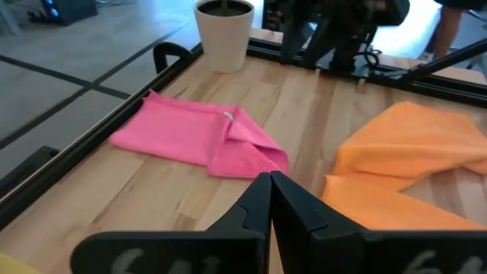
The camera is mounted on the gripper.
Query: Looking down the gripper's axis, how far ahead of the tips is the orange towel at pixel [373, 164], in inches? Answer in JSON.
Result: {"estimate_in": 10.0}
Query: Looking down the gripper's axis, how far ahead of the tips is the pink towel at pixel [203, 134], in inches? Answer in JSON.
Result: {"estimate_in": 12.8}
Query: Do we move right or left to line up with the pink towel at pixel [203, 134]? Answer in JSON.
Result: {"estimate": "left"}
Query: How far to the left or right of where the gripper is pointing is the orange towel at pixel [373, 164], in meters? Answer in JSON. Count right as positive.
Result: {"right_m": 0.190}
